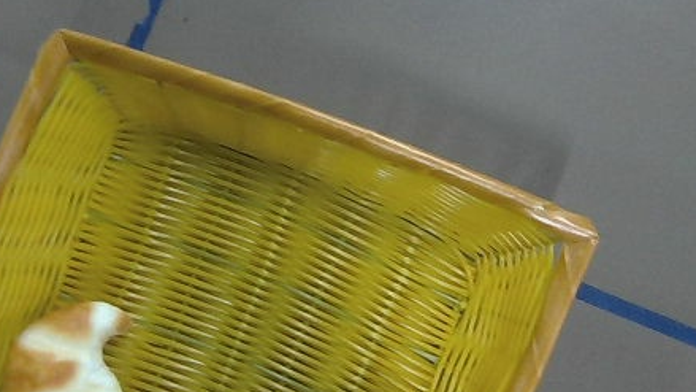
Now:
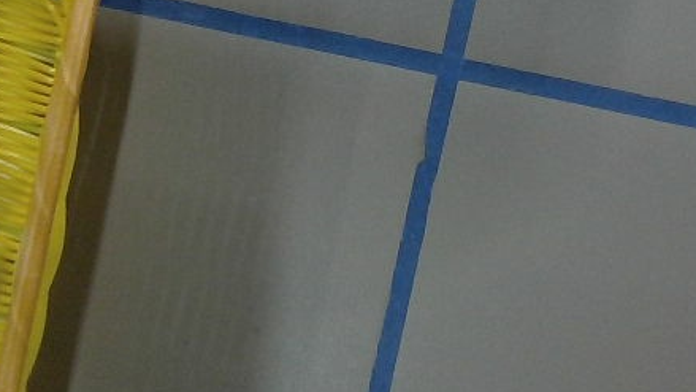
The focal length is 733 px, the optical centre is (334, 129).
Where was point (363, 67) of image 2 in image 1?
[685, 348]
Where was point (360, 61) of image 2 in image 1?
[683, 343]
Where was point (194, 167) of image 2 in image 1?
out of view
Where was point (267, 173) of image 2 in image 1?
out of view
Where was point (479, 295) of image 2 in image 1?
out of view
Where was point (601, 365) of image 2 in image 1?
out of view
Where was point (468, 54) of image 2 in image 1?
out of view
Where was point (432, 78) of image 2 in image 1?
out of view
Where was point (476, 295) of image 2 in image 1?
out of view
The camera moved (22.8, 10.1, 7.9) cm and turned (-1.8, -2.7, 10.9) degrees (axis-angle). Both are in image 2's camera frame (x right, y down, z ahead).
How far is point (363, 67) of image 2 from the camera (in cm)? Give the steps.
Match in image 1: (685, 348)
Lens distortion: small
Without the rotation = (685, 348) rotated by (1.8, 2.7, -10.9) degrees = (759, 254)
Parallax in x = 759 - 363 = 396 px
Pixels from centre = 759 - 334 = 425 px
Depth = (focal length * move right - pixels from centre * move ahead) / parallax = (733 * 22.8 - 425 * 7.9) / 396 = (16712.4 - 3357.5) / 396 = 13354.9 / 396 = 33.7 cm
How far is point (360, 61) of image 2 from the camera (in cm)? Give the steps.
Match in image 1: (683, 343)
Lens distortion: small
Without the rotation = (683, 343) rotated by (1.8, 2.7, -10.9) degrees = (756, 249)
Parallax in x = 756 - 360 = 396 px
Pixels from centre = 756 - 334 = 422 px
Depth = (focal length * move right - pixels from centre * move ahead) / parallax = (733 * 22.8 - 422 * 7.9) / 396 = (16712.4 - 3333.8) / 396 = 13378.6 / 396 = 33.8 cm
